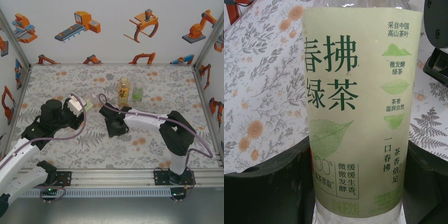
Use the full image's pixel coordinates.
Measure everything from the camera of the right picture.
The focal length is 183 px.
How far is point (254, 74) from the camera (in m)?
0.435
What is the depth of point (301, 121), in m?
0.381
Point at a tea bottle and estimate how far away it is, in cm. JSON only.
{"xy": [358, 117], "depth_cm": 7.7}
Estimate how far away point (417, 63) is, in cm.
34.8
